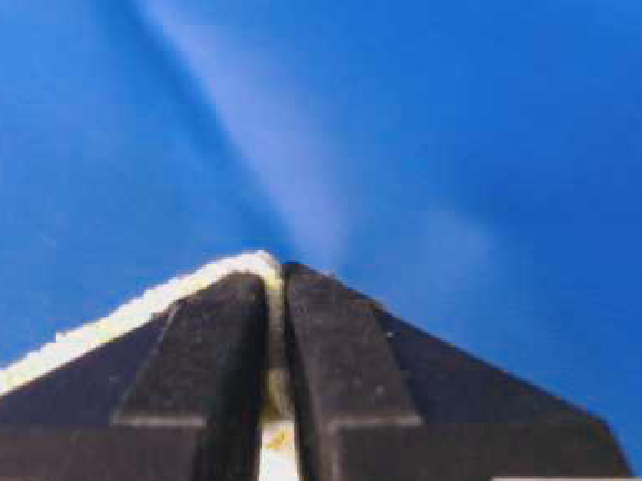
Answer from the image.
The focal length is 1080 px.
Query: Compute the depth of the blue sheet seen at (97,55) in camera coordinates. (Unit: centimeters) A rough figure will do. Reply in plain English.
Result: The distance from the camera to the blue sheet seen at (97,55) is 29 centimeters.
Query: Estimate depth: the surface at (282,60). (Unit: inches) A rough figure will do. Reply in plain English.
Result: Looking through the camera, the surface at (282,60) is about 12 inches away.
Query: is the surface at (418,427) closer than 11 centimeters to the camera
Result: yes
